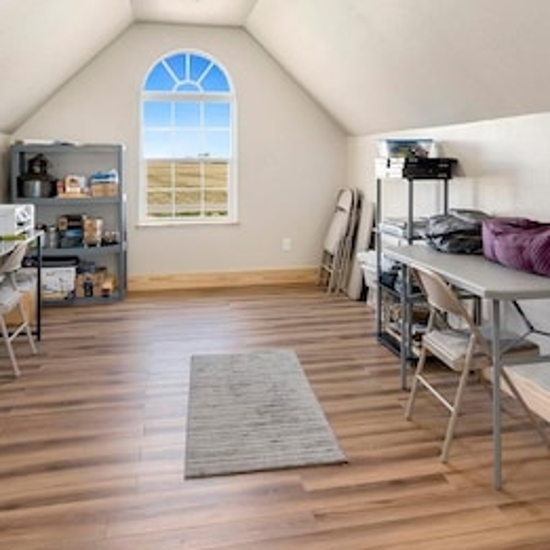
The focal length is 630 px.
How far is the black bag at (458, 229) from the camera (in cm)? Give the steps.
Edges: (422, 232), (482, 232)
True size ≈ 34.7 cm
Size in pixels = 482 - 422 = 60 px
Distance from the camera = focal length · true size / size in pixels = 630 · 34.7 / 60 = 364.4 cm
